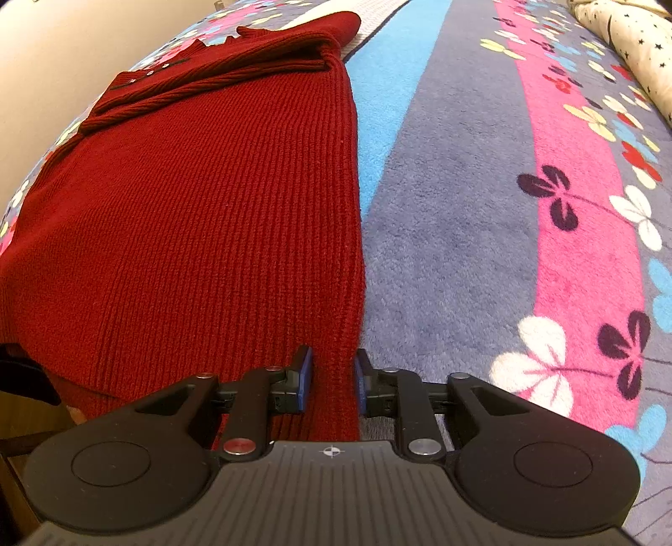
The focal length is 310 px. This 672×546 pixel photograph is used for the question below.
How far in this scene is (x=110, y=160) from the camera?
280 mm

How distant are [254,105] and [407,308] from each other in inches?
9.46

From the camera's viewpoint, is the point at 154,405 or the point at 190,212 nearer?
the point at 154,405

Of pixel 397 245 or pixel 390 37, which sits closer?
pixel 397 245

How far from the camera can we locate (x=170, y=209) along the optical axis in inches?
8.47

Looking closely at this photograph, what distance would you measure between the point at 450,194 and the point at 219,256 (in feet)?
0.53

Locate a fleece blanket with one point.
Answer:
[482, 209]

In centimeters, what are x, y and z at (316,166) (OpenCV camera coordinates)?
(-1.2, -8.2, 21.2)

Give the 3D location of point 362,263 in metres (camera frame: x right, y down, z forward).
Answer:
(0.016, -0.011, 0.179)

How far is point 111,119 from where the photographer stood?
329 millimetres

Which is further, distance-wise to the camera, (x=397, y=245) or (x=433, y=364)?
(x=397, y=245)

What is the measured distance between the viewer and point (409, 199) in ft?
0.67

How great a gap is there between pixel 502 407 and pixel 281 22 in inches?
28.18

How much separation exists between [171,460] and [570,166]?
0.32m

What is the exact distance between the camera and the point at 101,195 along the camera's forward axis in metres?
0.24

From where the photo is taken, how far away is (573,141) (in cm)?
22.3

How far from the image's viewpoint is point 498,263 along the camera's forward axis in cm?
17.7

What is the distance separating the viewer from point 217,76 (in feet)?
1.00
